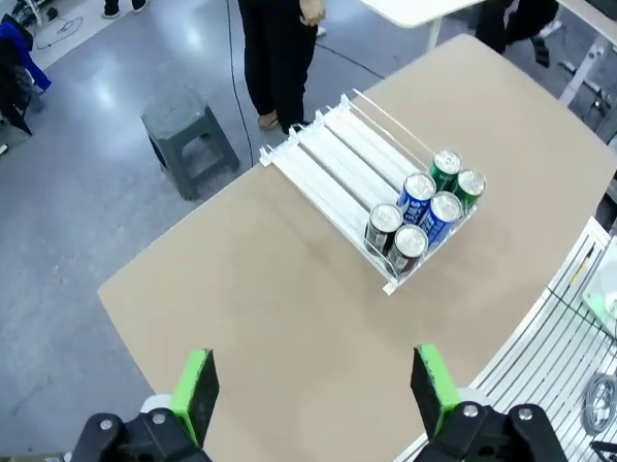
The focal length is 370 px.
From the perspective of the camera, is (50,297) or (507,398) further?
(50,297)

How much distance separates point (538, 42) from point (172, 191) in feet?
8.453

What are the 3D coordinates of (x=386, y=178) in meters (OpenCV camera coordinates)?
(0.157, -0.106, 0.735)

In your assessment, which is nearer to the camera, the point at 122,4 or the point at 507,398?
the point at 507,398

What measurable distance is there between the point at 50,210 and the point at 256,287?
177.6 cm

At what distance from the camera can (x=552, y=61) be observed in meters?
2.194

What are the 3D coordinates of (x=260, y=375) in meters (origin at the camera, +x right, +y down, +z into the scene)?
(-0.082, 0.246, 0.596)

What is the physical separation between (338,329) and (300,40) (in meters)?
1.070

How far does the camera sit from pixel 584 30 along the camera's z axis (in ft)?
7.923

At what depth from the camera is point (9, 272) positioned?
1.599 m

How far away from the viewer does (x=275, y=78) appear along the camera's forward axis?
55.75 inches

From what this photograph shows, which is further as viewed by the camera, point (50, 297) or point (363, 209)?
point (50, 297)

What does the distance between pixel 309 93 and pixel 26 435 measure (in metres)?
2.412

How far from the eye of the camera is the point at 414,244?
1.802 ft

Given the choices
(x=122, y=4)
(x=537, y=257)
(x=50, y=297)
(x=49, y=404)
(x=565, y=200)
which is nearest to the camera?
(x=537, y=257)

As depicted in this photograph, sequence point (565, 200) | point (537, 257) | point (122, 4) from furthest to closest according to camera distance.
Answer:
point (122, 4)
point (565, 200)
point (537, 257)

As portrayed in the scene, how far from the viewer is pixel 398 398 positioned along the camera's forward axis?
571 mm

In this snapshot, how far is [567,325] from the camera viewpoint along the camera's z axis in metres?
0.724

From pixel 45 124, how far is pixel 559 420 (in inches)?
119.26

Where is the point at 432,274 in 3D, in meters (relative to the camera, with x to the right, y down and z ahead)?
(0.229, 0.080, 0.657)

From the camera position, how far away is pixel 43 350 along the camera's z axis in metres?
1.433

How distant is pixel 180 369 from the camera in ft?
1.974

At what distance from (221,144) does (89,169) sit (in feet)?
2.917
